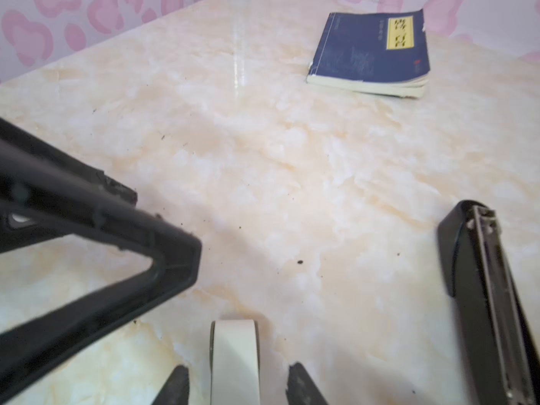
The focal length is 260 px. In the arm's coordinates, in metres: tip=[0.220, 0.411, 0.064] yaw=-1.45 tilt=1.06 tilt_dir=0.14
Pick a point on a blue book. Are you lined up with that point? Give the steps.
Blue book: at (371, 56)
Where the gripper would land, going straight down: (236, 385)
Offset right in the picture ≈ 0.172 m
Offset up in the picture ≈ 0.338 m
Picture right, in the arm's axes = (cos(yaw), sin(yaw)) = (cos(-1.45), sin(-1.45)) = (0.121, -0.993)
Picture up, in the arm's axes = (-sin(yaw), cos(yaw)) = (0.993, 0.121)
Move = offset right * picture right + offset up * picture up = 0.172 * (0.121, -0.993) + 0.338 * (0.993, 0.121) = (0.356, -0.130) m
Goal = tip + move = (0.220, 0.411) + (0.356, -0.130) = (0.576, 0.281) m
Length of the move = sqrt(0.356^2 + (-0.130)^2) = 0.379 m
Lined up (within 0.02 m)? 0.379 >= 0.02, so no
